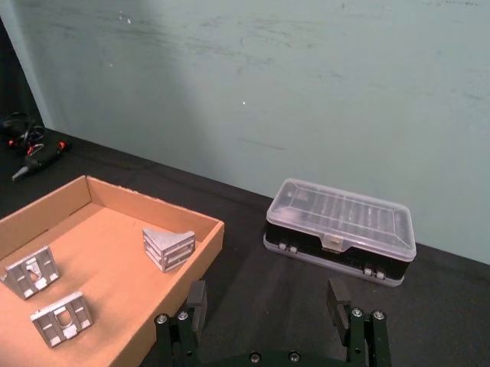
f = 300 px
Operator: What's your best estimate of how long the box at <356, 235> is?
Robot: 15.5 centimeters
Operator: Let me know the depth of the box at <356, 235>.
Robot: 31.9 centimeters
